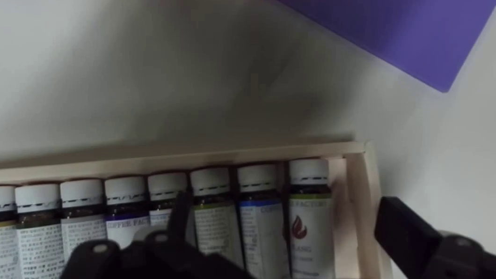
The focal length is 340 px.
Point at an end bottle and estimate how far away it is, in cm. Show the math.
Location: (310, 228)
Edges: (288, 219), (333, 219)
Span in the image = 333 − 288 = 45 px
Actual span ≈ 2.5 cm
Distance = focal length × actual span ÷ span in the image = 340 × 2.5 ÷ 45 = 18.9 cm
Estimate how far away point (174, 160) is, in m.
0.19
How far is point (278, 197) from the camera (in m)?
0.19
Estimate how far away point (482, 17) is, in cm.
22.1
